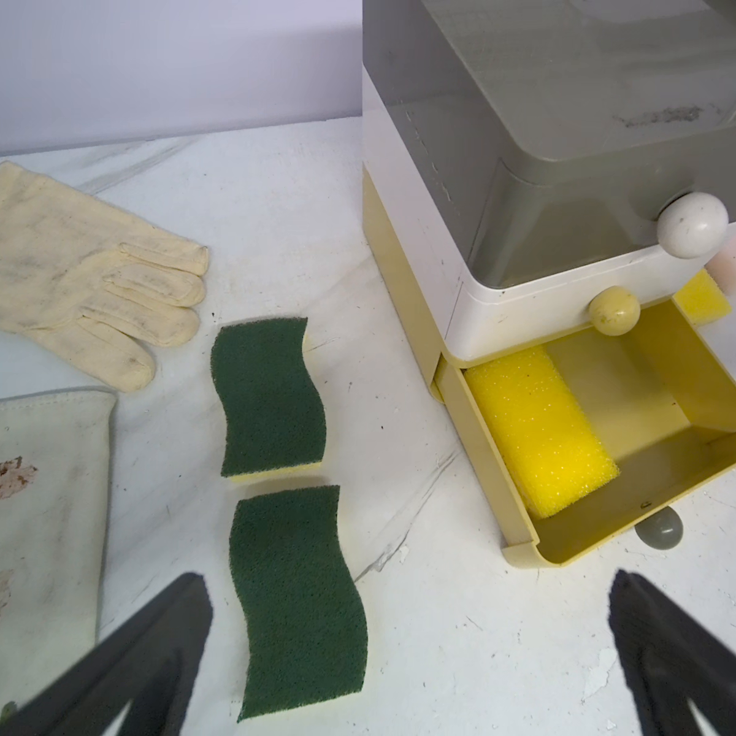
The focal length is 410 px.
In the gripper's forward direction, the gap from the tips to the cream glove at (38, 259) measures 28.6 cm.
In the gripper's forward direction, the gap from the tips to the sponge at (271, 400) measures 19.4 cm.
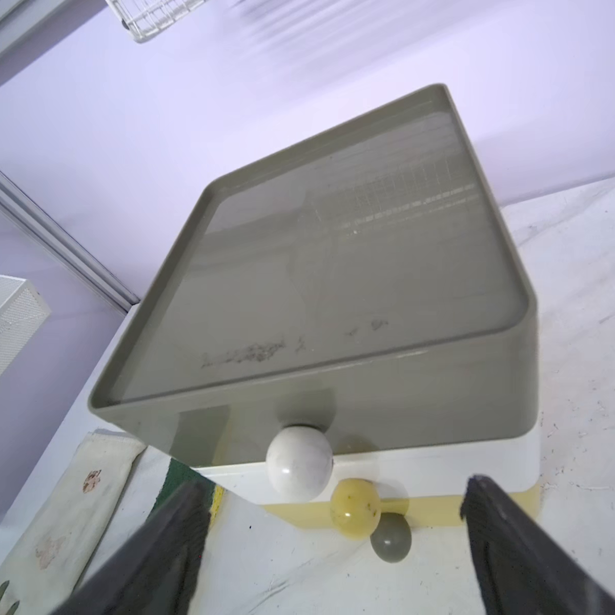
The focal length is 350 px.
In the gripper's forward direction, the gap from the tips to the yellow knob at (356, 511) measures 5.4 cm.
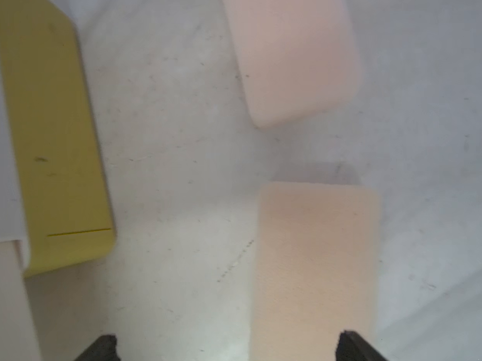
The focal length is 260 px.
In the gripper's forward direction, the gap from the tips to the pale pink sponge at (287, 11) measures 13.7 cm.
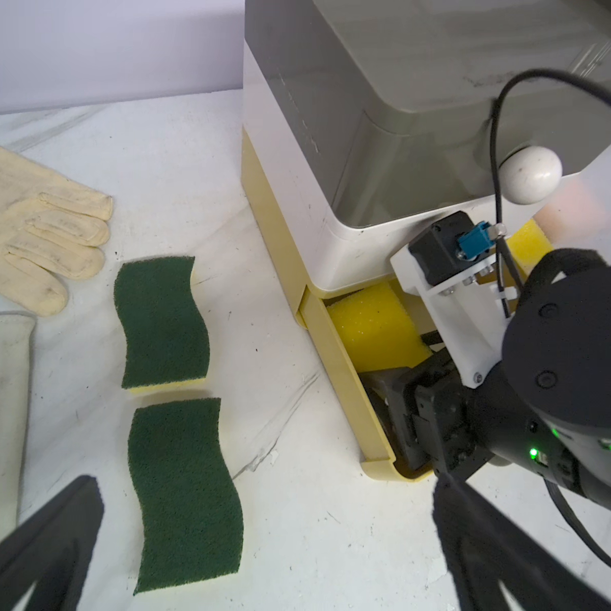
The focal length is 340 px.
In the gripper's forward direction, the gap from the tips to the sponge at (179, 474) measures 10.8 cm.
